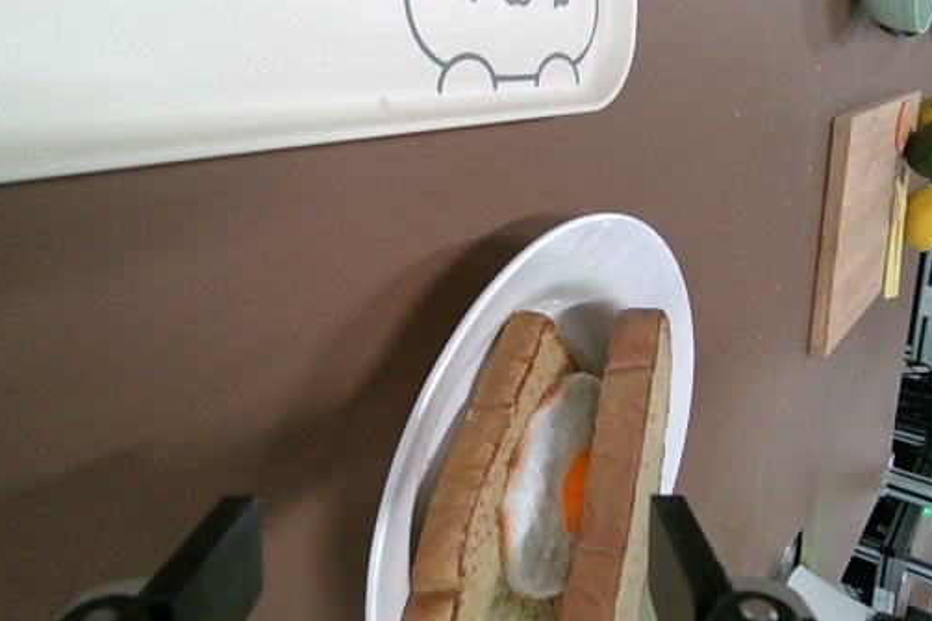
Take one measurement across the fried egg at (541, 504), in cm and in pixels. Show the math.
Physical size ≈ 8.3 cm
Endpoints: (526, 595), (563, 377)
Size in the image = √((563 − 526)² + (595 − 377)²) = 221 px
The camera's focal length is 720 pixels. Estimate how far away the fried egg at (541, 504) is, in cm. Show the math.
Depth = focal length × physical size / size in the image = 720 × 8.3 / 221 = 27.0 cm
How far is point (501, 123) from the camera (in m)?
0.277
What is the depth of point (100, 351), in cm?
17.2
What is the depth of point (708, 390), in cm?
50.3
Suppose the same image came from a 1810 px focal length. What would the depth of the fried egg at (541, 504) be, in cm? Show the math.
Depth = focal length × physical size / size in the image = 1810 × 8.3 / 221 = 68.0 cm
